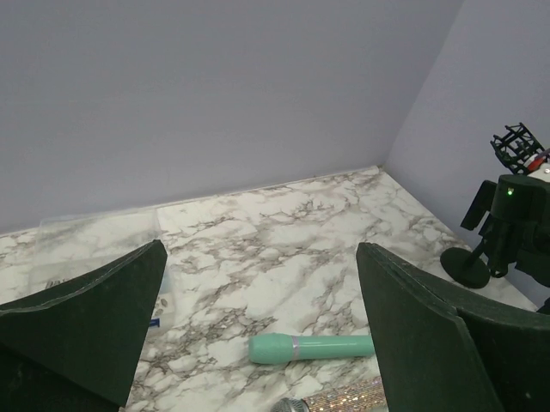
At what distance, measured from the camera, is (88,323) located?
0.287ft

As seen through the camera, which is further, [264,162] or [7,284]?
[264,162]

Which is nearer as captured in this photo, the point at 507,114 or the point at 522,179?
the point at 522,179

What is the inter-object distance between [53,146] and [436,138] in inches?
34.37

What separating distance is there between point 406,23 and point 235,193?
1.754 feet

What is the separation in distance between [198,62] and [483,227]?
583mm

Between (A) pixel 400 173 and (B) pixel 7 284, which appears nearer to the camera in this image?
(B) pixel 7 284

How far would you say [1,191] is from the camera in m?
0.549

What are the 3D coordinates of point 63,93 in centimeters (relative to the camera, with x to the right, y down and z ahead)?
(-32.0, -17.5, 49.7)

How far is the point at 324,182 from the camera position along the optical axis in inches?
35.85

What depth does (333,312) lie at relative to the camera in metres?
0.607

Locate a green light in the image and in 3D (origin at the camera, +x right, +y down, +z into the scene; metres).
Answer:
(510, 191), at (0.328, -0.026, 0.469)

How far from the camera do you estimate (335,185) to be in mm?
912

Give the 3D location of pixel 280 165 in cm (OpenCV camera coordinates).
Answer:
(0.8, -11.1, 83.3)

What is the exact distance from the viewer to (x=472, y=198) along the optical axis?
2.779 feet

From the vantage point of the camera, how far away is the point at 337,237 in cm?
75.8

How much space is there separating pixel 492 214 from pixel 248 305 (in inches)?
16.26

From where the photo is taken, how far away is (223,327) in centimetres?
54.3
